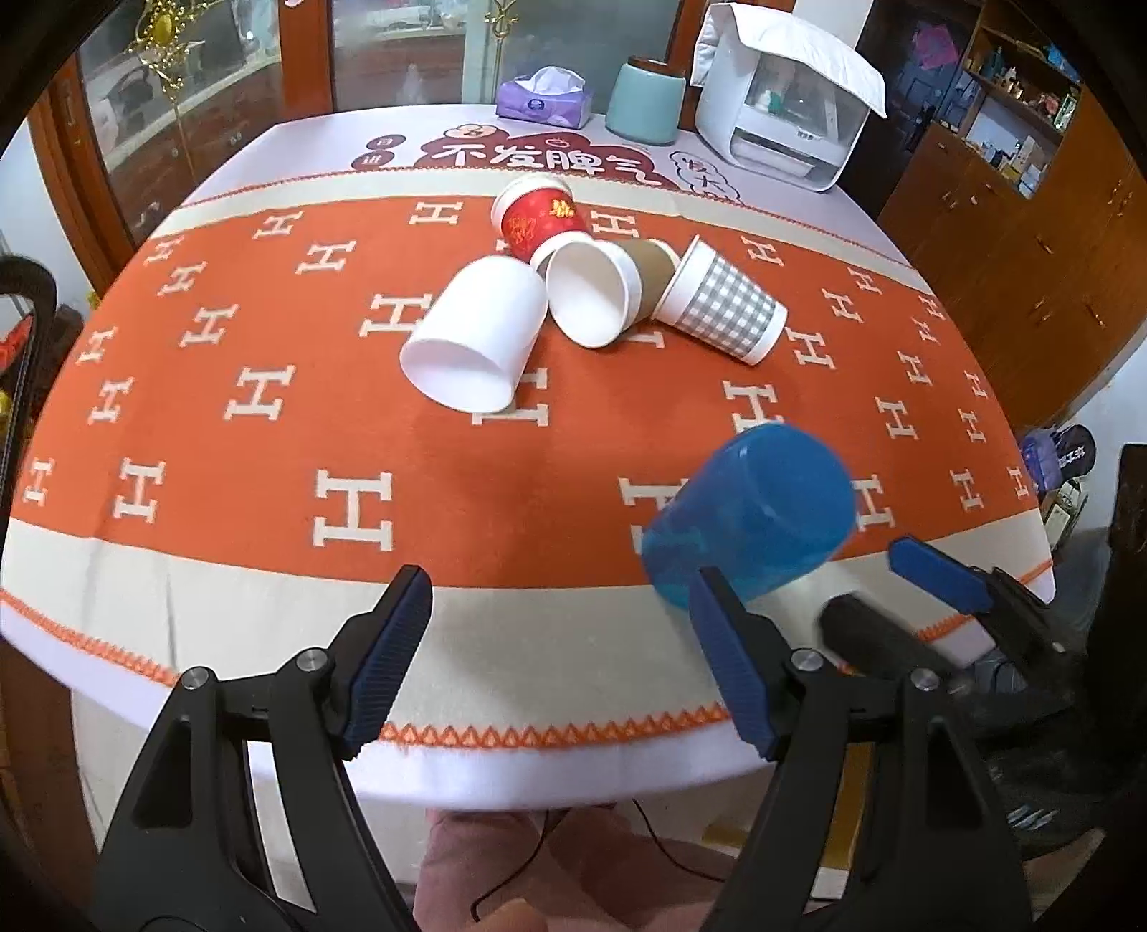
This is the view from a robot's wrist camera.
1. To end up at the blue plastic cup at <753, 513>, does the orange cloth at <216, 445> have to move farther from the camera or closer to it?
Closer
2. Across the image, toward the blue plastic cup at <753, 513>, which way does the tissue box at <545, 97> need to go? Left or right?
Right
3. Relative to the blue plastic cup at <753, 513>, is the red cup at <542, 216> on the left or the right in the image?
Left
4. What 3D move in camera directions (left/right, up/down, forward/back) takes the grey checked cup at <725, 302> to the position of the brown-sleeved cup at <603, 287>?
Left 8.9 cm, then up 0.1 cm, then back 1.2 cm
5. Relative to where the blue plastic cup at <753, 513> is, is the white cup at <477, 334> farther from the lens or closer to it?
Farther
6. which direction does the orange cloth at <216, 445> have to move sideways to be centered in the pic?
Right
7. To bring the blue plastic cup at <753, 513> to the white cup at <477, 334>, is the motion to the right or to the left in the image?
Left
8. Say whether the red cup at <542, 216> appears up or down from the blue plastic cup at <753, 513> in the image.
Up
